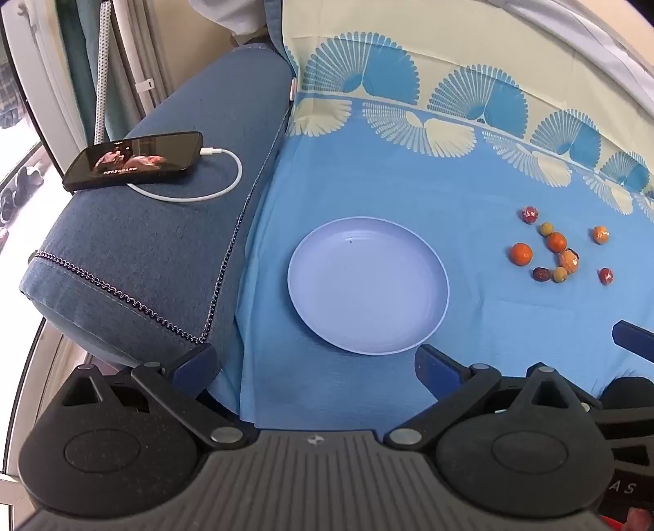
**Question:** From this photo, how wide is the empty pale lilac plate? Measure in cm.
**Answer:** 19.9

**Question:** Identify whichever of the patterned cloth backrest and the empty pale lilac plate lies farther from the camera.
**Answer:** patterned cloth backrest

